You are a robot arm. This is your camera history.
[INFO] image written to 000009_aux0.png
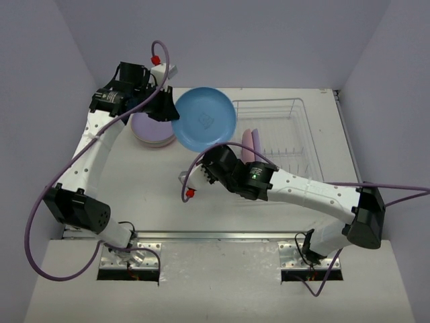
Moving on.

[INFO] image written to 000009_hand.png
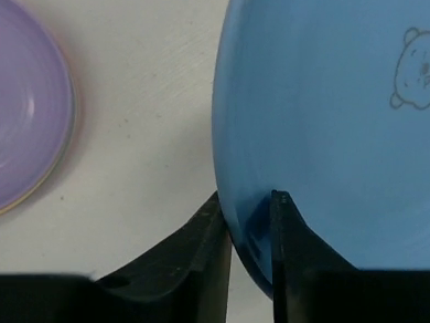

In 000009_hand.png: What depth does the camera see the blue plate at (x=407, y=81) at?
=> roughly 15.9 cm
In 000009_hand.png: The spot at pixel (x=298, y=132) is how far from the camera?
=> roughly 14.6 cm
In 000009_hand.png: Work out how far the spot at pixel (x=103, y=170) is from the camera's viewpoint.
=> roughly 42.6 cm
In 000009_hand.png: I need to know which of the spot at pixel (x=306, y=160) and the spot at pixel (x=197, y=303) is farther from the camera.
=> the spot at pixel (x=306, y=160)
